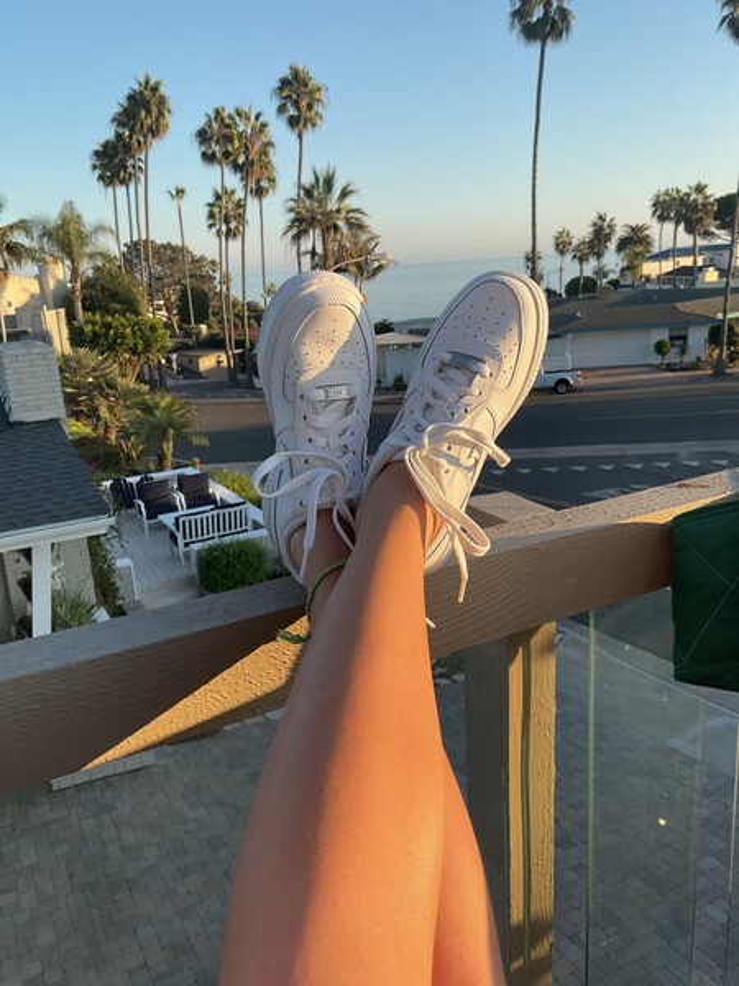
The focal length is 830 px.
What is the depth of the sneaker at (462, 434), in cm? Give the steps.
Edge pixels: (511, 274), (428, 572)
Actual size parallel to the image plane: about 26.5 cm
Apparent size = sqrt((511 - 428)^2 + (572 - 274)^2) = 309 px
Distance = focal length * actual size / apparent size = 830 * 26.5 / 309 = 71.2 cm
